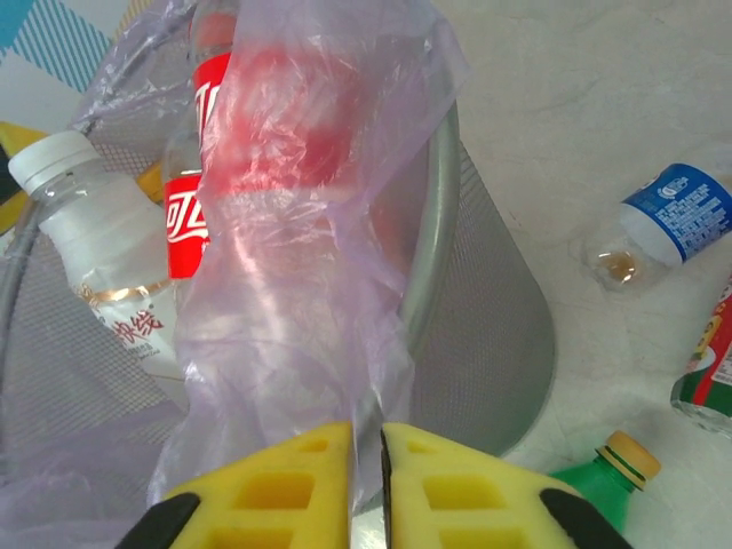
Compare the depth of the surface at [681, 57] and the blue-labelled bottle at [677, 213]. Which is farther?
the surface at [681, 57]
Can you see whether the surface at [111, 228] or the lavender bag at [310, 287] is farther from the camera?
the surface at [111, 228]
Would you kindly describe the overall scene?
A grey mesh bin lined with a translucent lavender plastic bag contains several bottles, including a white one and others with red labels. More bottles lie on the pale floor to the right, among them one with a blue label and a green one with an orange cap. The yellow fingers of a gripper extend into view at the bottom.
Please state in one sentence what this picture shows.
The picture shows plastic bottles in and around a mesh waste bin, viewed from above a yellow gripper.
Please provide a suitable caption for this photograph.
A yellow gripper is positioned near a lined mesh bin and several plastic bottles.
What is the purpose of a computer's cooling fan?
A cooling fan moves air through the computer to carry heat away from its components.
In this picture, how far from the camera is the surface at [329, 180]?
0.127 m
